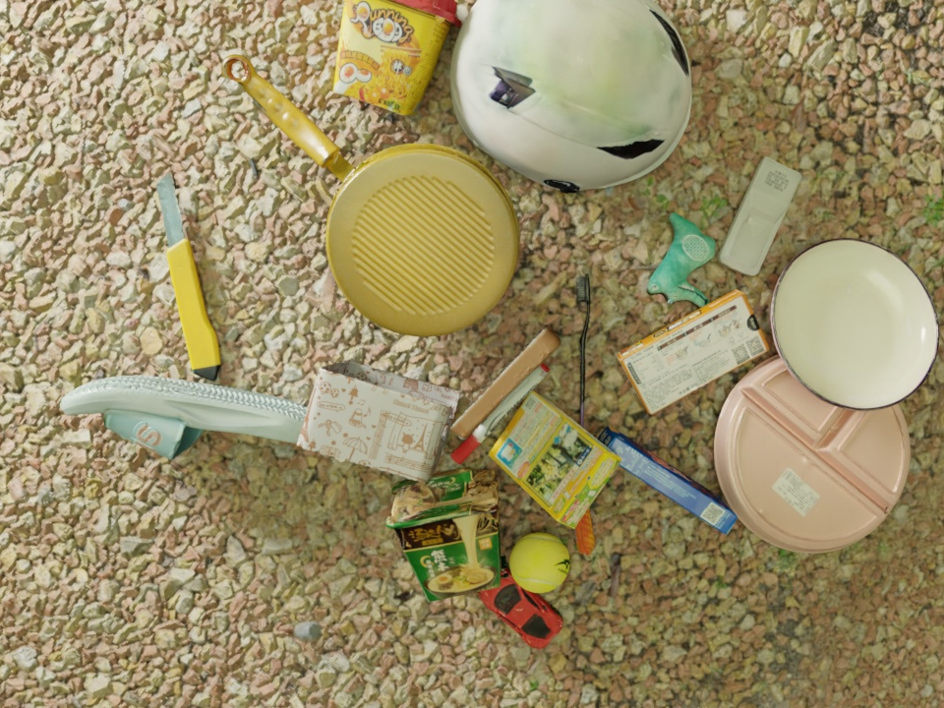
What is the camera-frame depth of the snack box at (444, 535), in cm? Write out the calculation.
Opposite edges: (441, 472), (441, 599)
Physical span parallel to the image plane ≈ 13.5 cm
Apparent span = 599 − 472 = 127 px
Focal length ≈ 900 px
Distance from the camera = focal length × physical span / apparent span = 900 × 13.5 / 127 = 95.7 cm
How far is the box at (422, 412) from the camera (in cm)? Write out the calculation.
Opposite edges: (313, 384), (560, 344)
Physical span parallel to the image plane ≈ 25.0 cm
Apparent span = √((560 − 313)² + (384 − 344)²) = 250 px
Distance from the camera = focal length × physical span / apparent span = 900 × 25.0 / 250 = 90.0 cm
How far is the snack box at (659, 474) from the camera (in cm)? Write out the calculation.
Opposite edges: (599, 435), (734, 523)
Physical span parallel to the image plane ≈ 17.4 cm
Apparent span = √((734 − 599)² + (523 − 435)²) = 161 px
Distance from the camera = focal length × physical span / apparent span = 900 × 17.4 / 161 = 97.3 cm
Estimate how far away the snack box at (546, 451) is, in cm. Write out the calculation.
Opposite edges: (506, 426), (598, 495)
Physical span parallel to the image plane ≈ 12.0 cm
Apparent span = √((598 − 506)² + (495 − 426)²) = 115 px
Distance from the camera = focal length × physical span / apparent span = 900 × 12.0 / 115 = 93.9 cm
